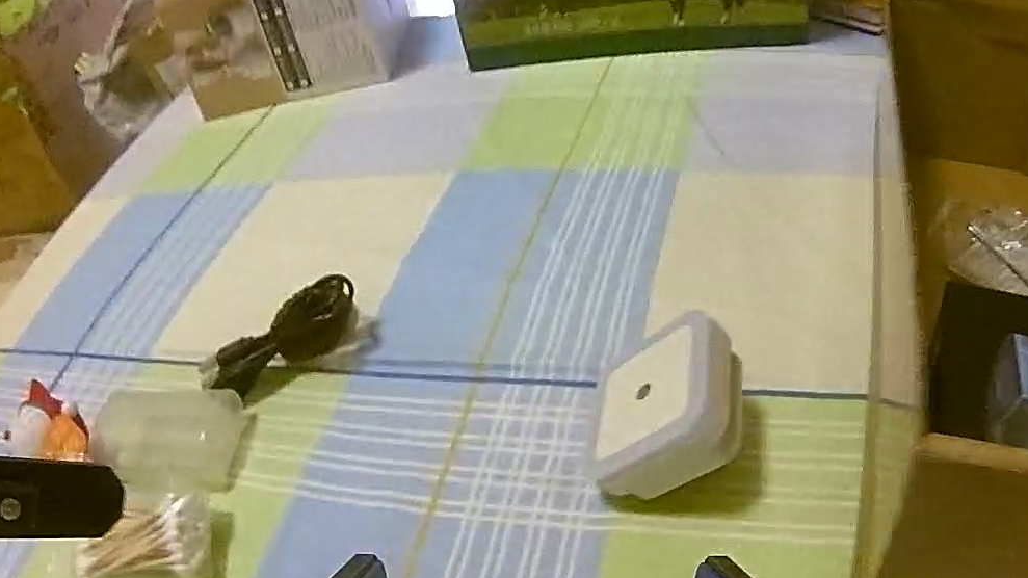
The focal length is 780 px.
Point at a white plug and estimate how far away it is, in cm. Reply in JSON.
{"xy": [661, 405], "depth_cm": 28.4}
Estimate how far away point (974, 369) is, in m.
0.265
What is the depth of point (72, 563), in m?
0.324
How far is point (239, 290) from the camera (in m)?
0.452
